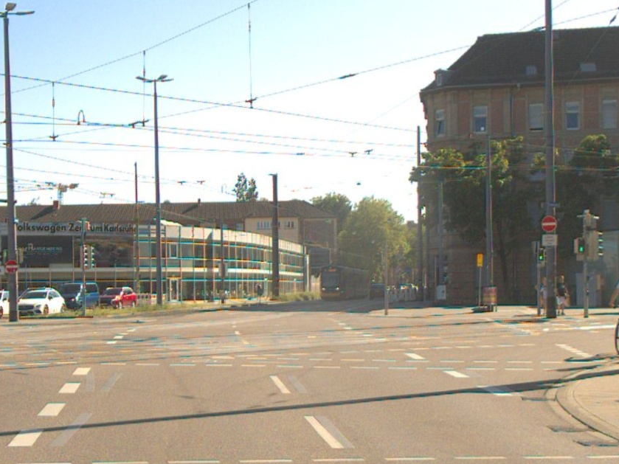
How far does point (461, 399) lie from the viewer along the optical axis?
1738 cm

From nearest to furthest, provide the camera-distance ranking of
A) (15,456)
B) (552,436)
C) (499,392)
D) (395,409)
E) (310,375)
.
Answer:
(15,456), (552,436), (395,409), (499,392), (310,375)

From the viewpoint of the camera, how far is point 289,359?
24.4 metres

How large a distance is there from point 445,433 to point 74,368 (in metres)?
10.2

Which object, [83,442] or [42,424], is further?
[42,424]

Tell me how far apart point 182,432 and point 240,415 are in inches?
74.1

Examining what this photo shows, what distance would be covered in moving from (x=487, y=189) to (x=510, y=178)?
6.00 feet

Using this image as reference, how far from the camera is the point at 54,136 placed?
33.1 m

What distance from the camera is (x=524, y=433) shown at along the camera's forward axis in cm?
1368

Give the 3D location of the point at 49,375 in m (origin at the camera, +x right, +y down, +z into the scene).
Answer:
(-4.48, 2.36, 20.21)

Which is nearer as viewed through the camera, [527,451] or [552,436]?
[527,451]

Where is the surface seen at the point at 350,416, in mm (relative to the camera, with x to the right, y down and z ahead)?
(516, 2213, 15030)

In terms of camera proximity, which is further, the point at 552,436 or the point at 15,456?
the point at 552,436

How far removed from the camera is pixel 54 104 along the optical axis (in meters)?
33.2

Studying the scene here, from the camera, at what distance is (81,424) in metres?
13.8

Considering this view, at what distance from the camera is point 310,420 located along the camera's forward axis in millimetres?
14561

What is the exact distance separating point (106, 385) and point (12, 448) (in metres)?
6.99

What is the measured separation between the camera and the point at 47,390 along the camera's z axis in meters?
18.0

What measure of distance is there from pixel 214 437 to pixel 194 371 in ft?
28.9

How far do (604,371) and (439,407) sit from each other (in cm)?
666

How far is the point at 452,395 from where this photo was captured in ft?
58.8

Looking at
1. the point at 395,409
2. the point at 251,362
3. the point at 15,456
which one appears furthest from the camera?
the point at 251,362

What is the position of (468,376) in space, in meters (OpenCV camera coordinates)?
(2.75, 2.41, 21.02)
